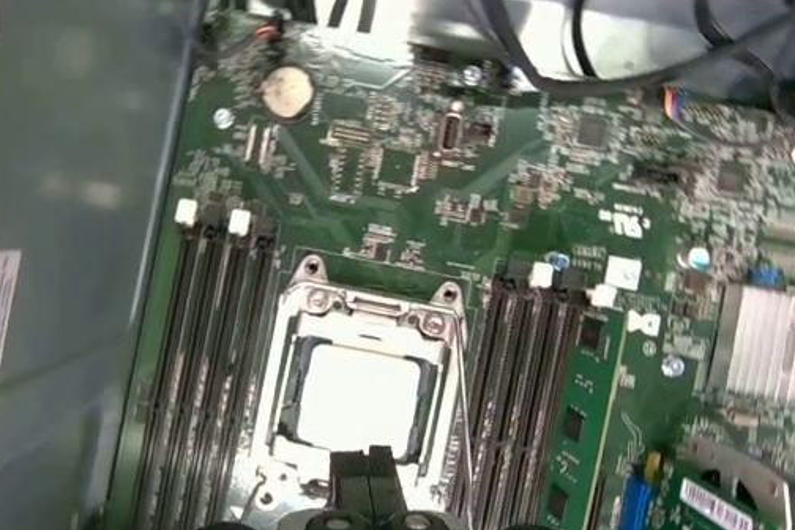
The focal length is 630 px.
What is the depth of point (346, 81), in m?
0.252
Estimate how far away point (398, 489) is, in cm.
13.2
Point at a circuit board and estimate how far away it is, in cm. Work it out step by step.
Position in the image: (417, 174)
Edges: (469, 60), (469, 516)
Span in pixels = 516 - 60 = 456 px
Real span ≈ 18.0 cm
Depth = focal length · real span / span in pixels = 630 · 18.0 / 456 = 24.9 cm
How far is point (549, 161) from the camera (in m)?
0.250
